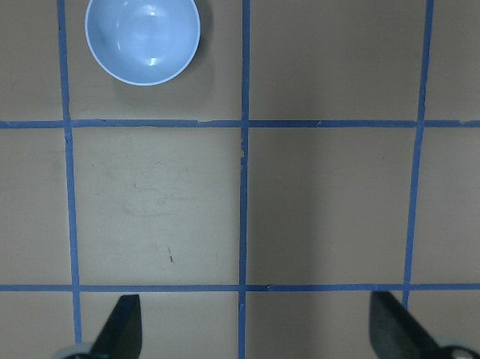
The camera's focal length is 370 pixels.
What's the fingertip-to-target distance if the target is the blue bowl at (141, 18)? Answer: 42.1 cm
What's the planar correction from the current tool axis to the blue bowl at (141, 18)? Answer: 12.0 cm left, then 21.1 cm up
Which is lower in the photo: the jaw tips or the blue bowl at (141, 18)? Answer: the jaw tips
